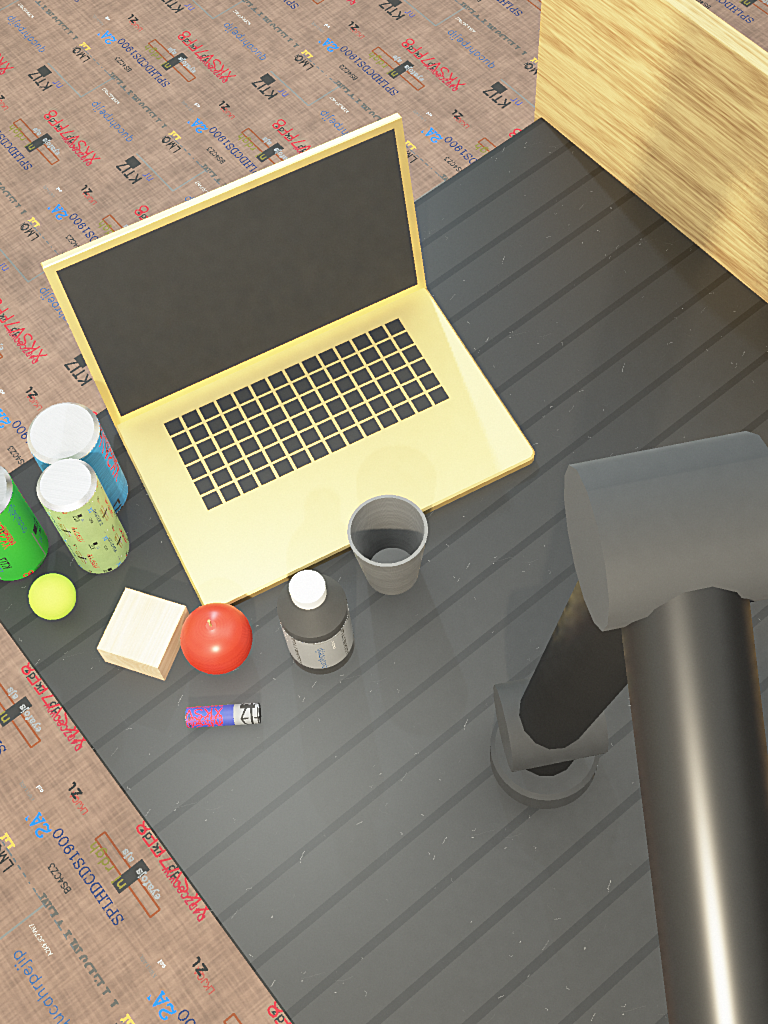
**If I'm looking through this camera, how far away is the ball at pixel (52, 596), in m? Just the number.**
1.20

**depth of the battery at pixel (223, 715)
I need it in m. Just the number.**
1.17

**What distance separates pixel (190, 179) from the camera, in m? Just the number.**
2.63

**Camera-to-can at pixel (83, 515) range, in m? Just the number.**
1.16

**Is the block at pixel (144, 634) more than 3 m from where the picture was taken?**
No

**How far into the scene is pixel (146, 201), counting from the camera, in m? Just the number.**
2.61

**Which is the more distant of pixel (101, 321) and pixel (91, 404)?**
pixel (91, 404)

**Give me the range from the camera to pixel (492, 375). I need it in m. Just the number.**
1.34

